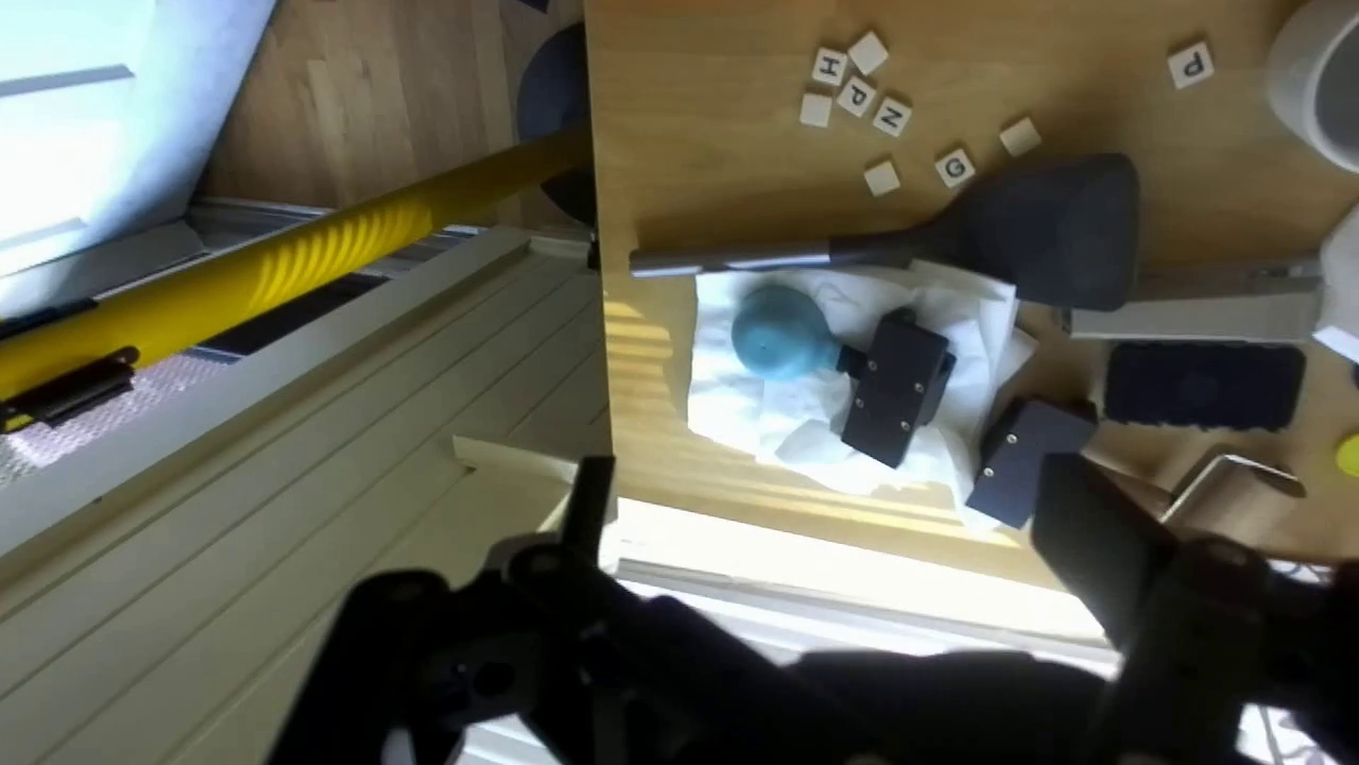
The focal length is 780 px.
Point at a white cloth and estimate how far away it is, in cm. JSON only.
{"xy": [776, 421], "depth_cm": 59.8}
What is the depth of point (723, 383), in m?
0.611
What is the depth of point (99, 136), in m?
1.408
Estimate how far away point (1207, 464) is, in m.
0.529
